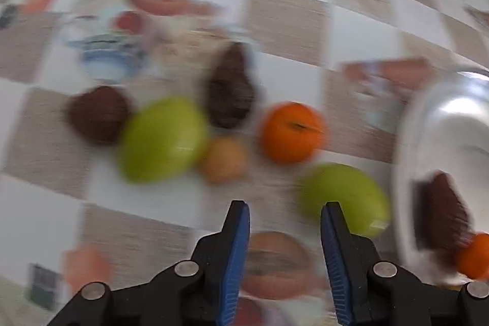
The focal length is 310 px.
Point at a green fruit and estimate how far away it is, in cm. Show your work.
Position in the image: (365, 206)
Opposite edges: (300, 181), (390, 213)
Apparent span = sqrt((390 - 300)^2 + (213 - 181)^2) = 96 px
True span: about 5.5 cm
Distance from the camera = focal length * true span / apparent span = 310 * 5.5 / 96 = 17.8 cm
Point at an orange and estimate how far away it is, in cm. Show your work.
Position in the image: (291, 132)
Opposite edges: (260, 133), (325, 133)
Apparent span = 325 - 260 = 65 px
True span: about 3.7 cm
Distance from the camera = focal length * true span / apparent span = 310 * 3.7 / 65 = 17.6 cm
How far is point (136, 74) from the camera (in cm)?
19.0
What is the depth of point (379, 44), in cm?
24.9
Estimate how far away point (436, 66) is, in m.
0.258
